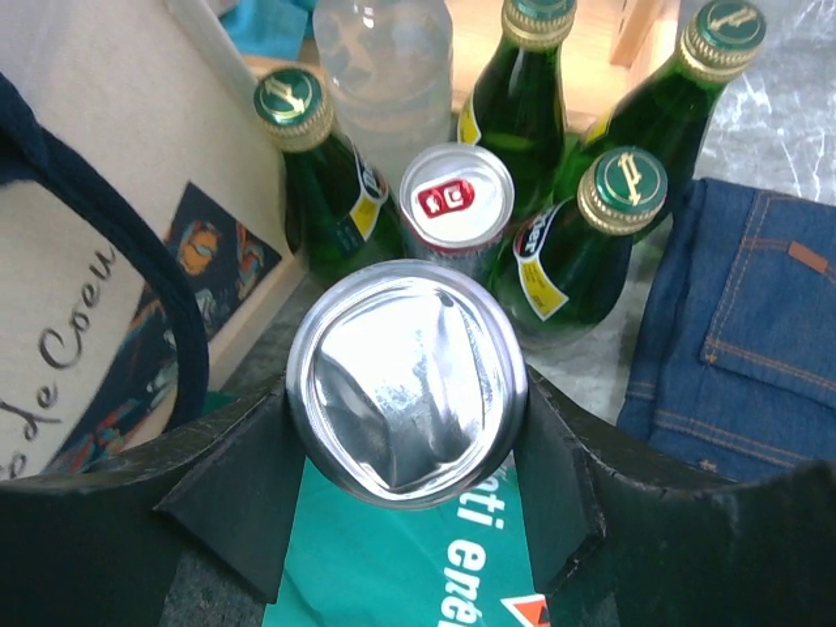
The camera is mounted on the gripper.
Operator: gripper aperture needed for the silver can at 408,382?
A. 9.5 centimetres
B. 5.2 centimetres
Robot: B.
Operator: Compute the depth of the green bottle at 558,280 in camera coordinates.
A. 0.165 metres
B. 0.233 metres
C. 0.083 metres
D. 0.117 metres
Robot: B.
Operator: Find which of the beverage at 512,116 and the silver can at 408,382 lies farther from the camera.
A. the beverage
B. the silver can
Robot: A.
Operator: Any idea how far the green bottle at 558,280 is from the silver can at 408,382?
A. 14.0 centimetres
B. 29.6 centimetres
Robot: A.
